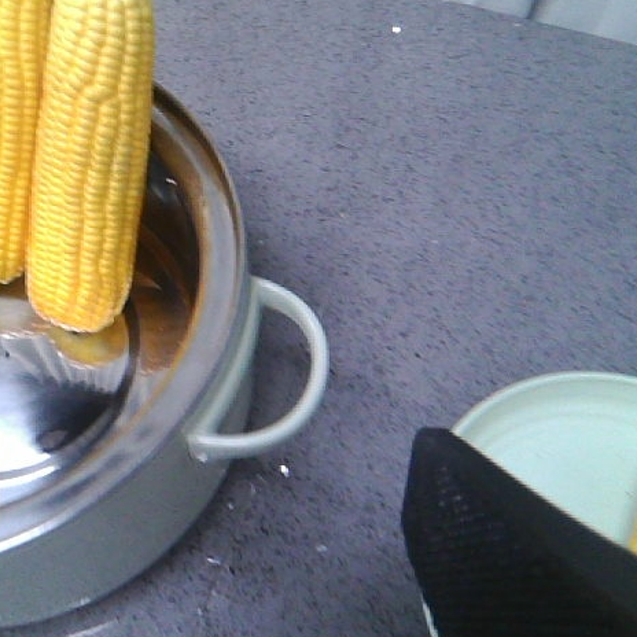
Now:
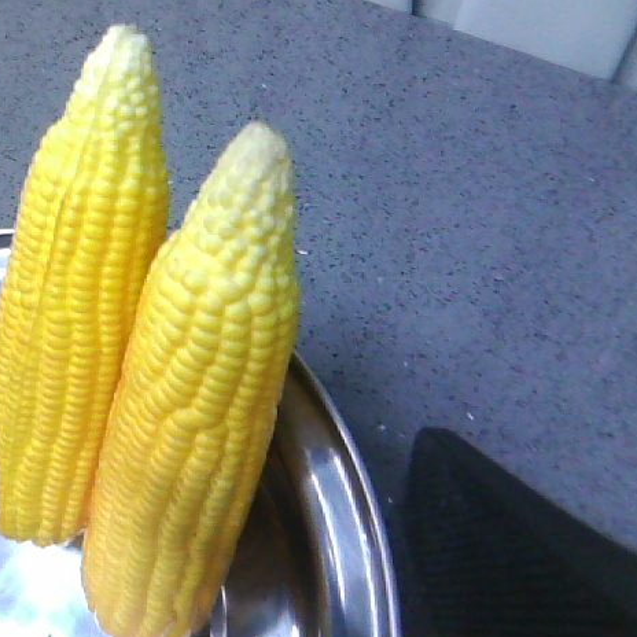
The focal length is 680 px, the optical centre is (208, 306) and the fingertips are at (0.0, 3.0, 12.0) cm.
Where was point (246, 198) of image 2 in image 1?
out of view
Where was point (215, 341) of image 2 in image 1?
[104, 27]
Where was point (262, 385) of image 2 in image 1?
[138, 66]
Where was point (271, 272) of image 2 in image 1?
out of view
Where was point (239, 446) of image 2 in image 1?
[129, 117]
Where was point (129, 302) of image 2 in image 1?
[41, 42]
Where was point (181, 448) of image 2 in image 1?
[92, 118]
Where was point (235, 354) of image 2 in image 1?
[118, 36]
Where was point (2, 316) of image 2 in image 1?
out of view
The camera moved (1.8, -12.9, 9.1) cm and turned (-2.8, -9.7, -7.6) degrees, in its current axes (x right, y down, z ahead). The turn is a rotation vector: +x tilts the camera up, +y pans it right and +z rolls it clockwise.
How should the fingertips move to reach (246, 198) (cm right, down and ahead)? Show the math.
Match in image 1: out of view, so can't triangulate
Depth by eye ~ 15.6 cm
Right of the camera = (x - centre x) * depth / focal length = (246 - 208) * 15.6 / 680 = 0.9 cm
Down from the camera = (y - centre y) * depth / focal length = (198 - 306) * 15.6 / 680 = -2.5 cm
Offset = (right, down, depth) - fingertips = (0.9, -2.5, 15.6) - (0.0, 3.0, 12.0) = (0.9, -5.5, 3.6) cm
Would closing now pinch that exact spot? no
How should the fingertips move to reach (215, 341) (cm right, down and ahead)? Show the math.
Match in image 1: (104, 27)
Lens distortion: small
Corrected for the turn = (104, 27) rotated by (2.8, 9.7, 7.6) degrees = (259, -14)
Disparity in y = -14 - 341 = -355 px
Pixels from centre = -14 - 306 = -320 px
Depth = (focal length * move down - pixels from centre * move ahead) / disparity = (680 * (-12.9) - (-320) * 9.1) / (-355) = (-8772 - (-2912)) / (-355) = -5860 / (-355) = 16.5 cm
Right of the camera = (x - centre x) * depth / focal length = (215 - 208) * 16.5 / 680 = 0.2 cm
Down from the camera = (y - centre y) * depth / focal length = (341 - 306) * 16.5 / 680 = 0.8 cm
Offset = (right, down, depth) - fingertips = (0.2, 0.8, 16.5) - (0.0, 3.0, 12.0) = (0.2, -2.2, 4.5) cm
Would closing now pinch that exact spot? no
